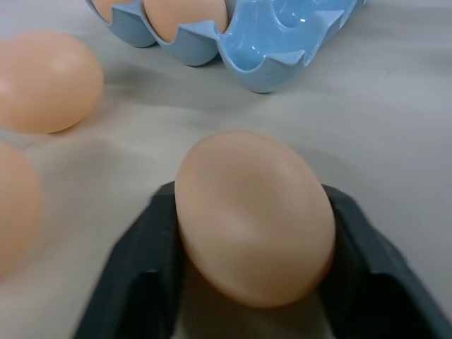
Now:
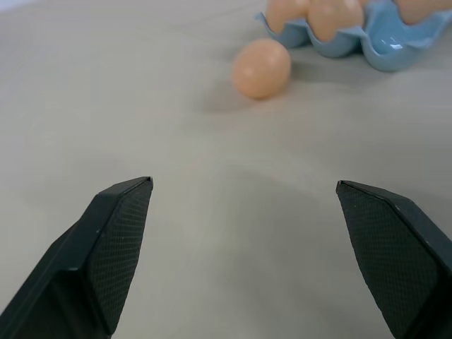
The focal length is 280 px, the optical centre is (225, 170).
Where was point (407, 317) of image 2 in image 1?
on the gripper
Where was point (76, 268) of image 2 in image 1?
on the gripper
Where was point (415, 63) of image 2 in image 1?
[297, 81]
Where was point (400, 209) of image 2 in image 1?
on the gripper
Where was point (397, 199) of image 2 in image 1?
on the gripper
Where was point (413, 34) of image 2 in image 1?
[291, 41]
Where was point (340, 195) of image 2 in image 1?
on the gripper
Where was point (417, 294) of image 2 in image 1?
on the gripper
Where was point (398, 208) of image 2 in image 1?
on the gripper
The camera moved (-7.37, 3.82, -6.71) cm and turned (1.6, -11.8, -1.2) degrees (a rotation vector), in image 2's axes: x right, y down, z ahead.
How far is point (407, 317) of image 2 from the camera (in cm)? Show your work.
In image 1: it moves with the camera, so can't triangulate
Estimated depth ~ 6.4 cm
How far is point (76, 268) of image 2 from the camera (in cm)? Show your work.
In image 1: it moves with the camera, so can't triangulate
Estimated depth ~ 5.6 cm
